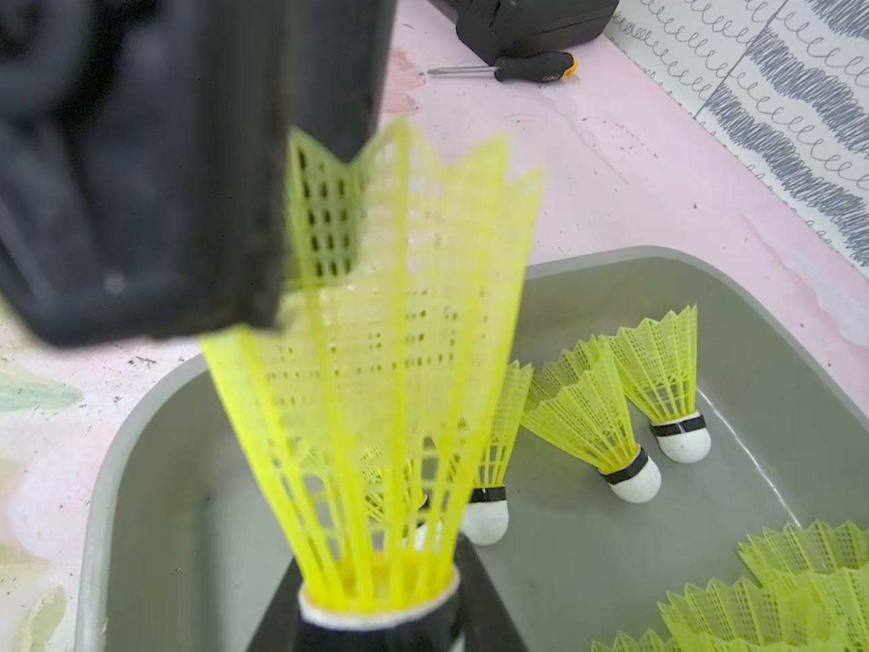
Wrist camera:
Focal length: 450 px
Q1. How far forward is the shallow grey plastic storage box seen at (187, 551), measured from the fingertips along where the gripper points, in mm? Roughly is fine.
A1. 71 millimetres

Q2. Gripper needs to go left or right to reach the shallow grey plastic storage box seen at (187, 551)?
A2. left

